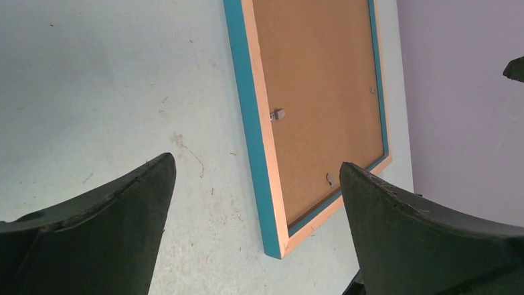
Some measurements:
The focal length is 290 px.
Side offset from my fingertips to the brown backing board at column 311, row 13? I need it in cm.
6.5 centimetres to the right.
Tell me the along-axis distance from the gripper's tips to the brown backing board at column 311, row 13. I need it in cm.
~24.7 centimetres.
